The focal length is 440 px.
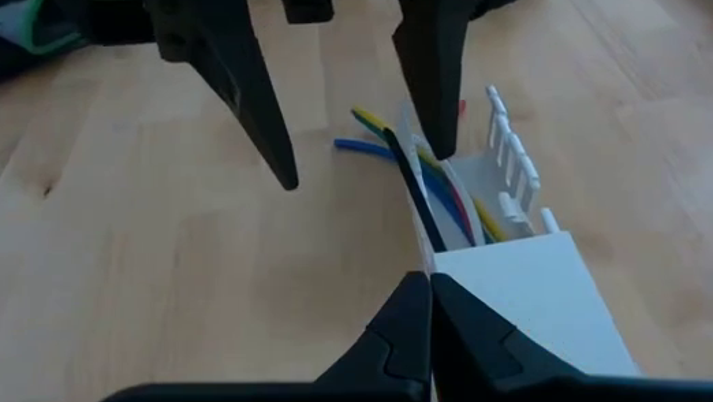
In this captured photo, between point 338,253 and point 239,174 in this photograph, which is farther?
point 239,174

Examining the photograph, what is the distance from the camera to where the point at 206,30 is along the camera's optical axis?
151 mm

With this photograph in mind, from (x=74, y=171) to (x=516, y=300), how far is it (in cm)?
28.9

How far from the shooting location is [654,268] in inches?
7.78

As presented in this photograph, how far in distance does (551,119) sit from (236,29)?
0.20 m

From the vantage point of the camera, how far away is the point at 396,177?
257 millimetres

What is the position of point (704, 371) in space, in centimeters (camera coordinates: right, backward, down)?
(14.0, -16.6, 6.8)

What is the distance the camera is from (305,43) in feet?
1.19

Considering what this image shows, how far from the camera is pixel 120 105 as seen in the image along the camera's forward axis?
0.34 meters

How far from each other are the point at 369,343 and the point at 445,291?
27 millimetres

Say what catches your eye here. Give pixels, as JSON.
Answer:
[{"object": "cables", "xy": [413, 183]}]

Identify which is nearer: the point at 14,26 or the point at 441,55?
the point at 441,55

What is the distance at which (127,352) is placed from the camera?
0.21m

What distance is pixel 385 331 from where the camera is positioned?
0.07 m

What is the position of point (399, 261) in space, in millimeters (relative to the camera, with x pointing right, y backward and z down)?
(22, -221, 30)

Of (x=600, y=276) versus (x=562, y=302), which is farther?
(x=600, y=276)

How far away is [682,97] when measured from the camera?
0.872 ft

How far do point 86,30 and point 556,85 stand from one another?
0.853 ft
